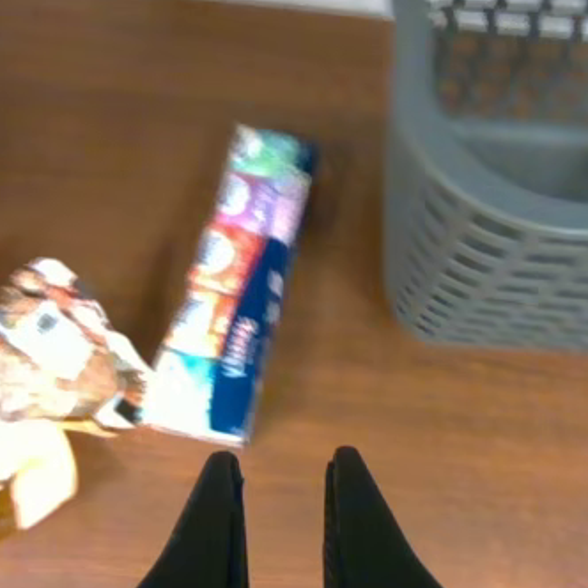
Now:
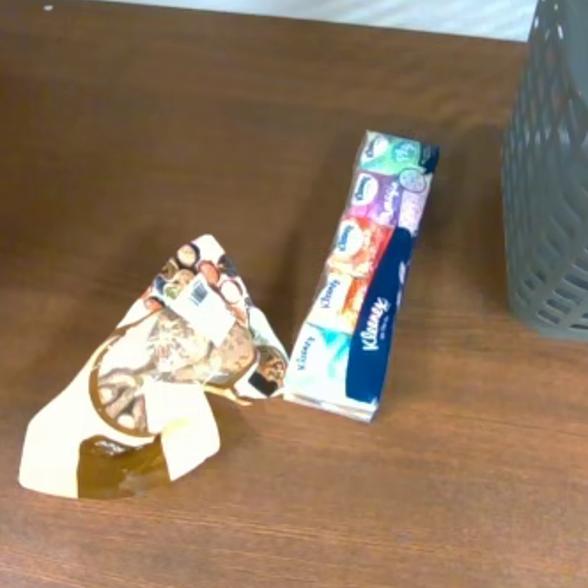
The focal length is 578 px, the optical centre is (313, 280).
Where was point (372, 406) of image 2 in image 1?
[237, 436]
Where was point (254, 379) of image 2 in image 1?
[120, 407]
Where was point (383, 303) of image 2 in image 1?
[250, 324]
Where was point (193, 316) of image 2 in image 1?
[39, 349]
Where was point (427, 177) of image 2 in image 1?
[304, 180]
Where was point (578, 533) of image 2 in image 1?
[455, 550]
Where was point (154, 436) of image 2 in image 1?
[2, 482]
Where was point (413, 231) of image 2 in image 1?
[287, 239]
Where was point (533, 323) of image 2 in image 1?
[413, 332]
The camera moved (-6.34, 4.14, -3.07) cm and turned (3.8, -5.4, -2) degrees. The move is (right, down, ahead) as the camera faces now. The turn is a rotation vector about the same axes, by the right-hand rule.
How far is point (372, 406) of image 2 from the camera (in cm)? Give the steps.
In image 1: (237, 436)
Lens distortion: small
With the camera's turn undone = (237, 436) rotated by (-3.8, 5.4, 2) degrees = (285, 475)
Shift in x = 285 − 372 = -87 px
Pixels from centre = 285 − 313 = -28 px
Depth = (focal length × move right − pixels from centre × move ahead) / shift = (578 × (-6.34) − (-28) × (-3.07)) / (-87) = (-3664.52 − 85.96) / (-87) = -3750.48 / (-87) = 43.1 cm
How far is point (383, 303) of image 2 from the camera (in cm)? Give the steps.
In image 1: (250, 324)
Lens distortion: small
With the camera's turn undone = (250, 324) rotated by (-3.8, 5.4, 2) degrees = (302, 361)
Shift in x = 302 − 383 = -81 px
Pixels from centre = 302 − 313 = -11 px
Depth = (focal length × move right − pixels from centre × move ahead) / shift = (578 × (-6.34) − (-11) × (-3.07)) / (-81) = (-3664.52 − 33.77) / (-81) = -3698.29 / (-81) = 45.7 cm
